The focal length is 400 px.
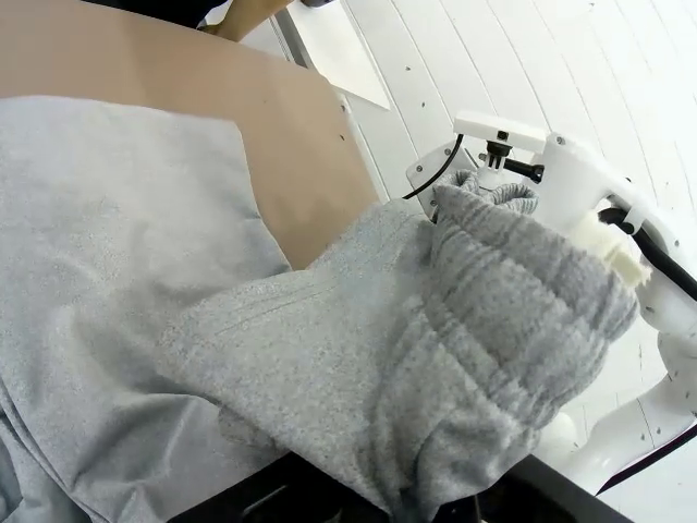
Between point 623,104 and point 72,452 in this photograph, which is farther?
point 623,104

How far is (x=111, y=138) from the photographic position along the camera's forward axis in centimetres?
24.7

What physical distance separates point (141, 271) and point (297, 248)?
21.0 cm

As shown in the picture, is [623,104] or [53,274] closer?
[53,274]

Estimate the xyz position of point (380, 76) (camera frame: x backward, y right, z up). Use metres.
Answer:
(-1.510, 0.136, 0.793)

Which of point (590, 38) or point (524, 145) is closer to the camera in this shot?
point (524, 145)

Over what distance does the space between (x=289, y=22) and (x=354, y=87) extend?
0.852 feet

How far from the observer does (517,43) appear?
4.321 ft

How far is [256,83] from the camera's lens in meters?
0.465

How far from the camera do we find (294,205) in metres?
0.460

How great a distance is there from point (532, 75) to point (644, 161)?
620mm

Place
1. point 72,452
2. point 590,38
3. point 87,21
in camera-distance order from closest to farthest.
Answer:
point 72,452 → point 87,21 → point 590,38

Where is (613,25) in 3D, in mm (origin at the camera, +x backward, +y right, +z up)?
(-1146, 1116, 1013)

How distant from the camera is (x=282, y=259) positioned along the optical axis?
40.2cm

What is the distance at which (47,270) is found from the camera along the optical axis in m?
0.181

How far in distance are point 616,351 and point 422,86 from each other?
4.820ft

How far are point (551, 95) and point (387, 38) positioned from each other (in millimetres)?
723

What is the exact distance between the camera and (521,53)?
132.8cm

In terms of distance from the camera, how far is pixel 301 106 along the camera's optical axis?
1.869ft

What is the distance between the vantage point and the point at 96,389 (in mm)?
188

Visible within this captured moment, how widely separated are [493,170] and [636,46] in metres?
1.620

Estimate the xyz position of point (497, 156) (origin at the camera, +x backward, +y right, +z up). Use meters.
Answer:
(-0.303, 0.124, 0.092)

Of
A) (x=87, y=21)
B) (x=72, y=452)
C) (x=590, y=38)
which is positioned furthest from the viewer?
(x=590, y=38)
